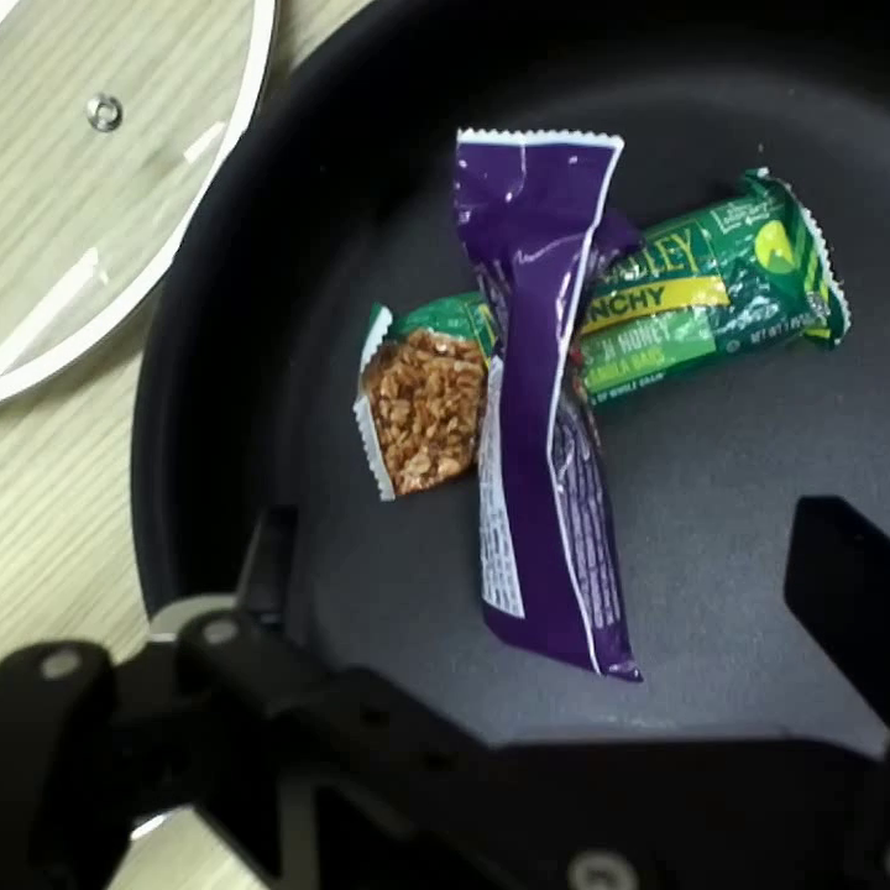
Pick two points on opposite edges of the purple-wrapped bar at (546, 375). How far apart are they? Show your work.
True size ≈ 13.7 cm
Opposite edges: (546, 131), (547, 656)
Size in pixels = √((547 - 546)² + (656 - 131)²) = 525 px
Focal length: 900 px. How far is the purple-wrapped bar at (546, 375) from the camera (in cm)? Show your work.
Distance = focal length × true size / size in pixels = 900 × 13.7 / 525 = 23.5 cm
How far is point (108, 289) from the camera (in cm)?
27.7
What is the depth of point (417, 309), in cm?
25.0
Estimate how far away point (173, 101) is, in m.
0.274
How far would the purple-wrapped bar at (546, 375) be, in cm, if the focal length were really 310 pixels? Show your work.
Distance = focal length × true size / size in pixels = 310 × 13.7 / 525 = 8.1 cm
